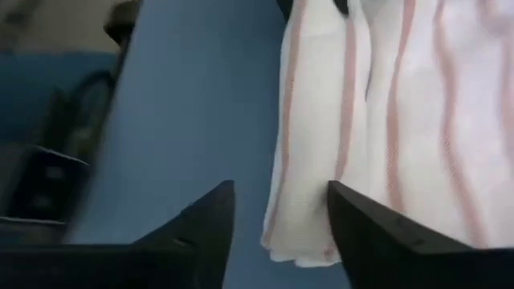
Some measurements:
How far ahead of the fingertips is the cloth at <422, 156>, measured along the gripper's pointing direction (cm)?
2.4
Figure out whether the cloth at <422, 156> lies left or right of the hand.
right
